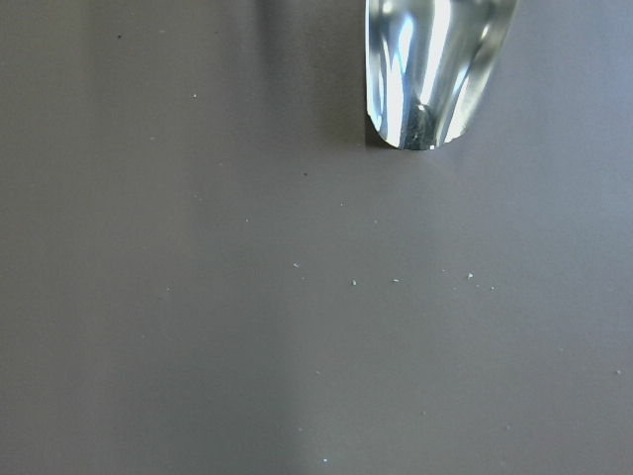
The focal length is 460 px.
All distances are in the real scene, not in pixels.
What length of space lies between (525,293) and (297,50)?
236 mm

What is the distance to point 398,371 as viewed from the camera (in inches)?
12.31

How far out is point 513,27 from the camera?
33.2 centimetres

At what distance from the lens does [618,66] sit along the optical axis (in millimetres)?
330

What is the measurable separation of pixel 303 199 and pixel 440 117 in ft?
0.355

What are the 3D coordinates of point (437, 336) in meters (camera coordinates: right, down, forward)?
(0.083, 0.069, 0.315)

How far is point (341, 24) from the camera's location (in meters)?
0.332

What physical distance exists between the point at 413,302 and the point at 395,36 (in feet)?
0.589

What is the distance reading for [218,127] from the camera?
0.325 meters

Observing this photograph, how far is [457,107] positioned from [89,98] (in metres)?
0.257

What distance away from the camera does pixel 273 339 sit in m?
0.314

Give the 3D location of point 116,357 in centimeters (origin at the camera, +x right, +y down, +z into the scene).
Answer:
(-13.7, 8.3, 31.2)

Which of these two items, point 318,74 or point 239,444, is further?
point 318,74

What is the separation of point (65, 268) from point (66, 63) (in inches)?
5.79

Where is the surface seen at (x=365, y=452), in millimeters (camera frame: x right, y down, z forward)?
(32, 146, 308)

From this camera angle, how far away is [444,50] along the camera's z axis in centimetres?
30.5

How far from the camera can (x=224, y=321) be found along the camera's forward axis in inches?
12.38

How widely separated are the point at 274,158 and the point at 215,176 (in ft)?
0.143

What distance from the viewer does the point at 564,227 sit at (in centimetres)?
32.1
